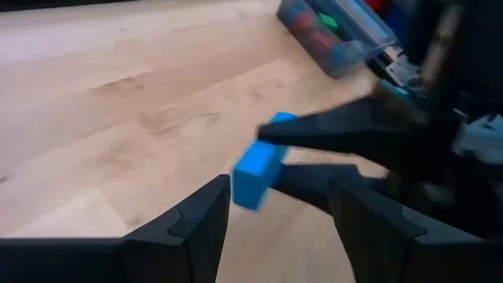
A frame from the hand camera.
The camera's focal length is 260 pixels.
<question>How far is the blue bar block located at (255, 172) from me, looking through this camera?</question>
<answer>4.6 in</answer>
